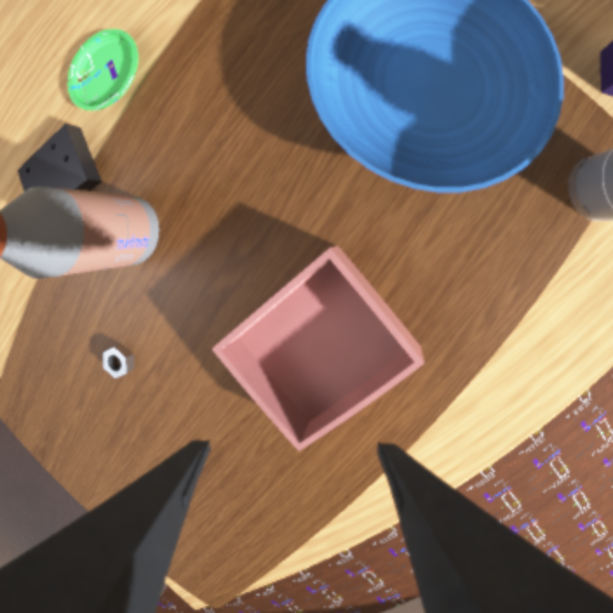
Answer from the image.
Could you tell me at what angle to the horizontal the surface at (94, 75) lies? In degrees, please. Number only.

0

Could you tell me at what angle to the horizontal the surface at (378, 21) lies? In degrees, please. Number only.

34

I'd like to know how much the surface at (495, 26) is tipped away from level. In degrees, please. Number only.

39

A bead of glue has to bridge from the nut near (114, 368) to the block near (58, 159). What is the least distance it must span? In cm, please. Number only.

13.9

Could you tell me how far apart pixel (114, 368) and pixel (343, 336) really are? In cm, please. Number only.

21.2

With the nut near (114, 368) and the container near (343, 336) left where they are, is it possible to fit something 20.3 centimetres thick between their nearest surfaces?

nope

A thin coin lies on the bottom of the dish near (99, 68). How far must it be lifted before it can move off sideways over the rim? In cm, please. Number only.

1.0

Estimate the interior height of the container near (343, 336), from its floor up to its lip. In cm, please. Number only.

3.9

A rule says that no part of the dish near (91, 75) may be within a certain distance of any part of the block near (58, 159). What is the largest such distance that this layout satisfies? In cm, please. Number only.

1.7

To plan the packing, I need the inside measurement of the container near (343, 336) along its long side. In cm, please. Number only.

10.2

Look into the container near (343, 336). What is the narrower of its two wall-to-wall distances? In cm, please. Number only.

8.9

